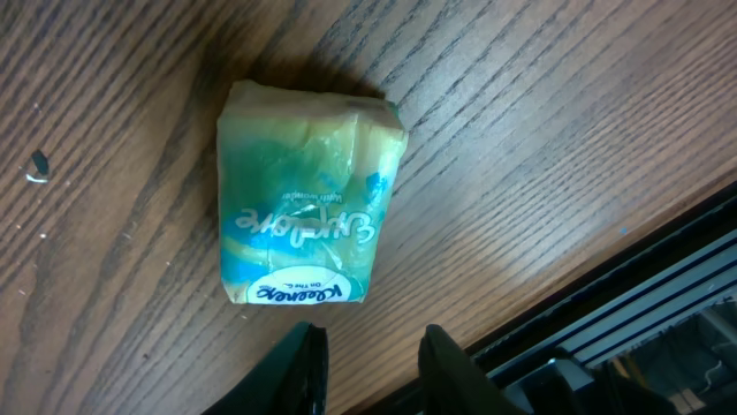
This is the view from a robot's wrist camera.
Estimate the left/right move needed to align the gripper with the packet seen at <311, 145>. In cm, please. Left: 1.4 centimetres.
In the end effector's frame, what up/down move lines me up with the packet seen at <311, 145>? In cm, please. Up: 4.3 centimetres.
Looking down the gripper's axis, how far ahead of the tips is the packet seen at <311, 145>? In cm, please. Approximately 2.5 centimetres.
